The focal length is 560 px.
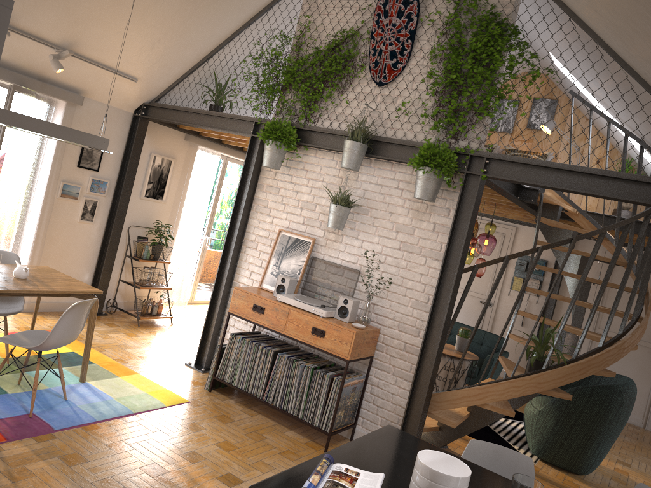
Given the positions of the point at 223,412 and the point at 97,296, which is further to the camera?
the point at 97,296

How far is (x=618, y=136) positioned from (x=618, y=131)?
371 mm

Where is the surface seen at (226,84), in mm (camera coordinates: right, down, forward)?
(-1126, -1542, 6417)

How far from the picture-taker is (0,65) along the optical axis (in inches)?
207

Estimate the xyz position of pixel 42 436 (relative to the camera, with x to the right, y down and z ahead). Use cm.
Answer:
(-176, 135, 350)

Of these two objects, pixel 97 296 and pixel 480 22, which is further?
pixel 97 296

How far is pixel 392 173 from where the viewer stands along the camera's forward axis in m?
4.80

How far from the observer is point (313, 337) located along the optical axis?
4480 millimetres

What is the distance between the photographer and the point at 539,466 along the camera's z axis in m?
5.16

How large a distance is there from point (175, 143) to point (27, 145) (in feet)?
6.29

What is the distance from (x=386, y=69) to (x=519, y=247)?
495 cm

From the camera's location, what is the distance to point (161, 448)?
374 cm

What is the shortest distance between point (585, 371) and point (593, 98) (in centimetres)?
388

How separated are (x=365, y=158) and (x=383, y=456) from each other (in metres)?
3.15

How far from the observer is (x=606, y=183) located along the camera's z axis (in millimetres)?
3897

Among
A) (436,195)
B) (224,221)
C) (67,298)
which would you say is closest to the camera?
(436,195)

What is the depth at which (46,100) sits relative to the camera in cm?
563

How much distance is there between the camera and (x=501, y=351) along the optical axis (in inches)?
207

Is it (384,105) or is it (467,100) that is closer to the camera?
(467,100)

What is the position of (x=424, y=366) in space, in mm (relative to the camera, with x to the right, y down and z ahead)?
(774, 1151, 4412)

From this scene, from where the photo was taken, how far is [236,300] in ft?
16.2

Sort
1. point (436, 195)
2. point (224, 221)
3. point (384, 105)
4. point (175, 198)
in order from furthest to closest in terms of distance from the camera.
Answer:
point (224, 221)
point (175, 198)
point (384, 105)
point (436, 195)

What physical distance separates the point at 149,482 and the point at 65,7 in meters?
3.95
